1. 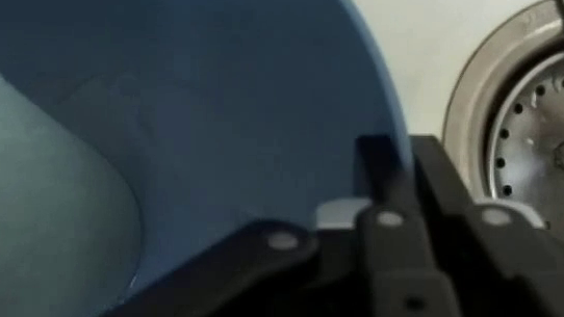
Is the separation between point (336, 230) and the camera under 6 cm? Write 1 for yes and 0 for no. 0
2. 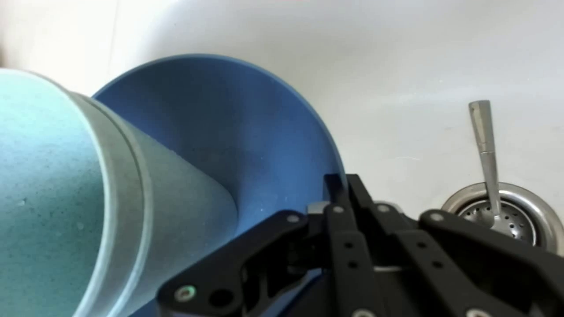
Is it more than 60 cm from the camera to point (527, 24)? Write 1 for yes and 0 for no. 0
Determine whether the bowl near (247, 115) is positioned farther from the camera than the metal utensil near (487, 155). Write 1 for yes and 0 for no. 0
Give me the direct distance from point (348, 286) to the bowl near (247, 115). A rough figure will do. roughly 14 cm
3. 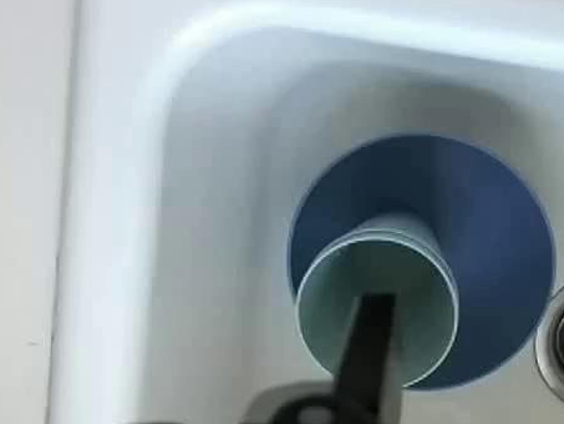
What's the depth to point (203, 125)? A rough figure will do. roughly 51 cm
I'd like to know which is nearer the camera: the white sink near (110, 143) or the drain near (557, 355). the white sink
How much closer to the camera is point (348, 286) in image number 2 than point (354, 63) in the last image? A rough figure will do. 52 cm
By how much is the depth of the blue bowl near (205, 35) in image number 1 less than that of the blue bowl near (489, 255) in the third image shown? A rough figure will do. 37 cm
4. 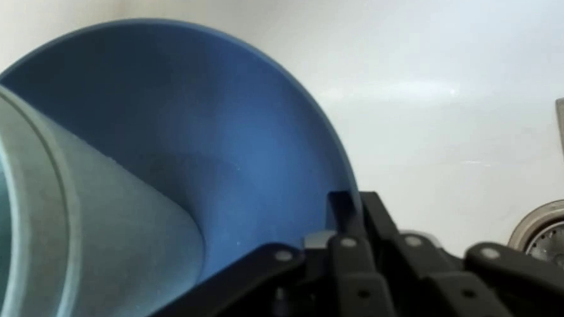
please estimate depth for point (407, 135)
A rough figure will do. roughly 43 cm
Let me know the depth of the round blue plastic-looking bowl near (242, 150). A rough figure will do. roughly 22 cm
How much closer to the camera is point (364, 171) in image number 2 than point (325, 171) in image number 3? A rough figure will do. 19 cm
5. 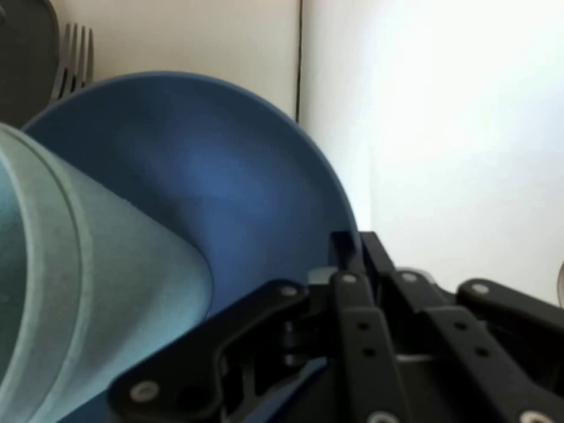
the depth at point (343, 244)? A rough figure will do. roughly 16 cm
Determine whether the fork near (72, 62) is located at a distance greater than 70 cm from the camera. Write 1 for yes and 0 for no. 0
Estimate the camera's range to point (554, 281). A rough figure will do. roughly 44 cm
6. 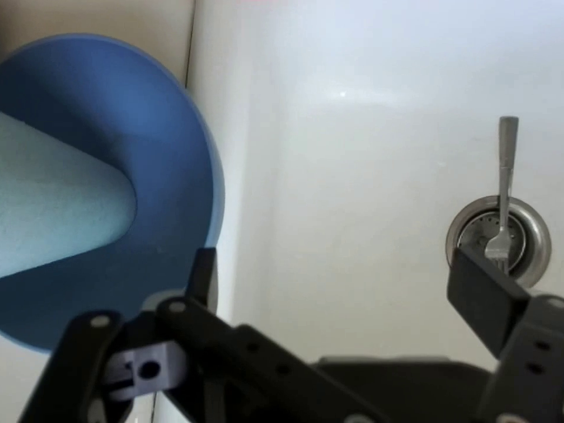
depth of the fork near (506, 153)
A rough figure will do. roughly 49 cm
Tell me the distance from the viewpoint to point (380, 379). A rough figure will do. roughly 9 cm
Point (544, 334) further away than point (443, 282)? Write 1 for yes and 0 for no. 0
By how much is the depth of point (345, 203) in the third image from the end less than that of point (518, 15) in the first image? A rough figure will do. 10 cm
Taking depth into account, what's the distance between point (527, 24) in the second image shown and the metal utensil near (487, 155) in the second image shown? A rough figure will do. roughly 14 cm
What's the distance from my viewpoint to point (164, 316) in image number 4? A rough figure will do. roughly 10 cm
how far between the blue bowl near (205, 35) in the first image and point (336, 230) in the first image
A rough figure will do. roughly 8 cm
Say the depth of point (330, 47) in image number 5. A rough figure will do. roughly 27 cm
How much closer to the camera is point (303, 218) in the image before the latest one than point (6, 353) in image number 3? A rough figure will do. 31 cm
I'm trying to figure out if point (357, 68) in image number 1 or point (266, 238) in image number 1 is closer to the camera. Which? point (266, 238) in image number 1
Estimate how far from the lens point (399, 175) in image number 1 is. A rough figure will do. roughly 15 cm
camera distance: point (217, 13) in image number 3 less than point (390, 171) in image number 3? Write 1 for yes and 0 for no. 1
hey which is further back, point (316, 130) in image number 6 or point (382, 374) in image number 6 point (316, 130) in image number 6
